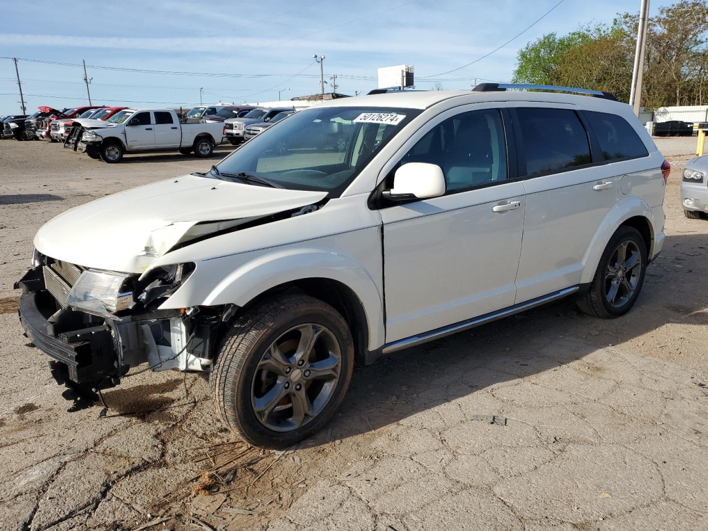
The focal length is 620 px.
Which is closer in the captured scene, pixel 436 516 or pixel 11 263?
pixel 436 516

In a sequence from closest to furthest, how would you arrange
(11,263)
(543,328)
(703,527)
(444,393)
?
1. (703,527)
2. (444,393)
3. (543,328)
4. (11,263)

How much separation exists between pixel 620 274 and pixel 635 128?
1.32 meters

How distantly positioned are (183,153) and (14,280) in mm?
20074

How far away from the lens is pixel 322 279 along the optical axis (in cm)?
343

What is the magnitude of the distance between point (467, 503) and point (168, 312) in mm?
1676

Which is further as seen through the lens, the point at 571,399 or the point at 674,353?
the point at 674,353

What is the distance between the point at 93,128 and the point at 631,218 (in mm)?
21269

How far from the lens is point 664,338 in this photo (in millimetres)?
5036

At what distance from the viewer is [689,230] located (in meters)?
9.24

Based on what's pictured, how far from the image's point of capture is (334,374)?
349 centimetres

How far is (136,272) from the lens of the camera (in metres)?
2.98

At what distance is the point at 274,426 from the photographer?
334 cm

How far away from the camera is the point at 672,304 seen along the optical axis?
19.2 ft

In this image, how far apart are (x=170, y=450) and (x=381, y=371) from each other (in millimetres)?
1584

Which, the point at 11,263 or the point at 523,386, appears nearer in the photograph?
the point at 523,386

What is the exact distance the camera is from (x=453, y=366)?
4.46 m

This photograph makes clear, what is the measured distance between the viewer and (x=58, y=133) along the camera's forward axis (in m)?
28.3

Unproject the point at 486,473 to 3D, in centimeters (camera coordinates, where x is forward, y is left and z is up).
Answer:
(315, -67, -105)

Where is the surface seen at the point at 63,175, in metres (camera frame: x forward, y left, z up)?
(18.10, 8.42, 2.61)

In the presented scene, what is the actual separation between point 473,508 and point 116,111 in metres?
25.5

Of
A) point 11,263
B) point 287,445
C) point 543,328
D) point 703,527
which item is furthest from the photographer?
point 11,263

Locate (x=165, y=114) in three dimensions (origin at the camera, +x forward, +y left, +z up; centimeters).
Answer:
(2374, 716, 575)
